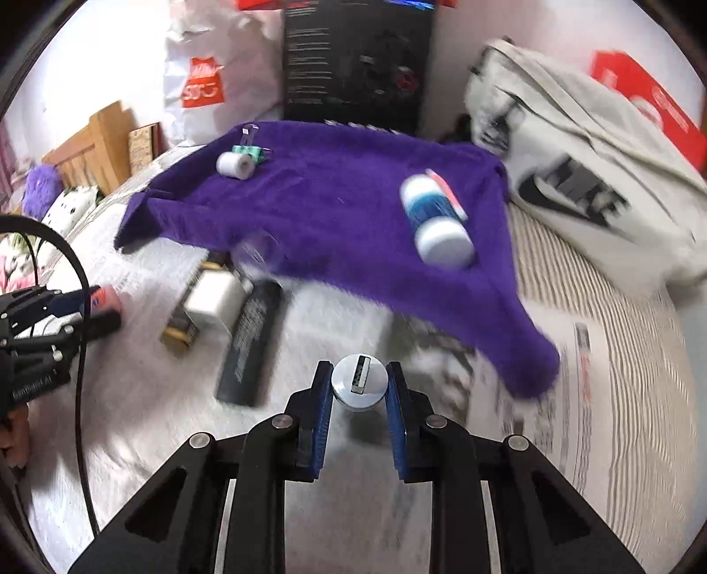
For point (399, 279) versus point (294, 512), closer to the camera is point (294, 512).
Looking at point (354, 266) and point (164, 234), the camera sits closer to point (354, 266).
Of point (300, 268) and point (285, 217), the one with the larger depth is point (285, 217).
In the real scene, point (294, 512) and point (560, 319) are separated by 20.7 cm, point to point.
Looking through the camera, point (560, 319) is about 16.0 cm away.
